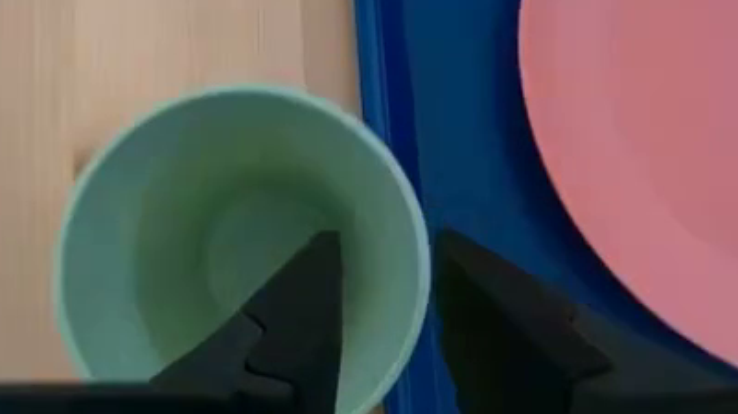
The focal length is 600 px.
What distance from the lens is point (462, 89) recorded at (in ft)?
0.800

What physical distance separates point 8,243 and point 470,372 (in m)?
0.201

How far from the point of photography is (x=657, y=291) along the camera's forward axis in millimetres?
216

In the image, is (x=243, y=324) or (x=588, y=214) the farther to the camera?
(x=588, y=214)

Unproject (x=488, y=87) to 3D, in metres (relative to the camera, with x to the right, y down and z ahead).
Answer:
(0.048, -0.049, 0.245)

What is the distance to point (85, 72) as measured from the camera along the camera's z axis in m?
0.229

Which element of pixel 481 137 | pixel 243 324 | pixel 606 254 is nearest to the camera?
pixel 243 324

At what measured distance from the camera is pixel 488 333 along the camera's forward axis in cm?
7.8

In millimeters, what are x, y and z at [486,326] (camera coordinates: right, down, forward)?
(15, 15, 78)

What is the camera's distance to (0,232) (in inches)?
8.66

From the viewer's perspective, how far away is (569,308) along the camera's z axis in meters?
0.080

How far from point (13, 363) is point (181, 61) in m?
0.131

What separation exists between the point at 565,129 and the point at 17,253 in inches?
8.29

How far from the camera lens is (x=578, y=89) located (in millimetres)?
227

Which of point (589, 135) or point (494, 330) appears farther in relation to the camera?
point (589, 135)

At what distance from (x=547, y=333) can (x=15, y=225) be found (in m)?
0.215

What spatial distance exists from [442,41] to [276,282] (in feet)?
0.601

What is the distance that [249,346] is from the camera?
67 millimetres

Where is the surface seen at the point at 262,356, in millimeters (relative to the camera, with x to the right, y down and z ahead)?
(-12, 16, 65)

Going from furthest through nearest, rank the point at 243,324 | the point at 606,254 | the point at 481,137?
the point at 481,137
the point at 606,254
the point at 243,324

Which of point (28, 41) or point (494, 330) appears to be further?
point (28, 41)

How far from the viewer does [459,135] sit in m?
0.241

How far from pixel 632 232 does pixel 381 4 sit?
124mm
